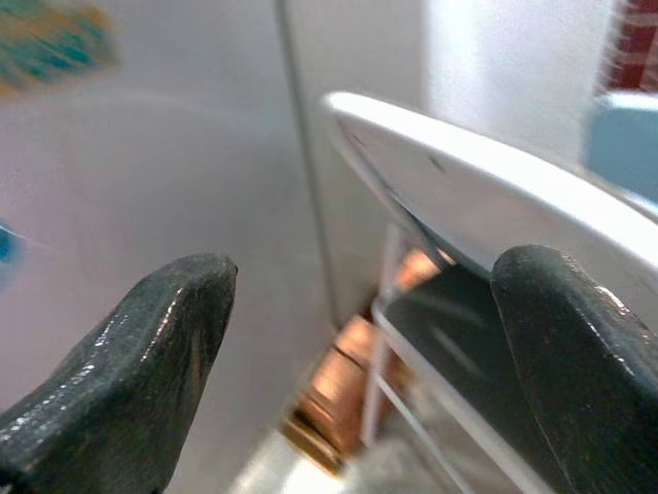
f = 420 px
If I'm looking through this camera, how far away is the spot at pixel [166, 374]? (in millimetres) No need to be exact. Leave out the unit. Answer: 66
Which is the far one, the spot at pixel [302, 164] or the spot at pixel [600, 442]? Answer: spot at pixel [302, 164]
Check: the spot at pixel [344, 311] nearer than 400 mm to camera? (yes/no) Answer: No.
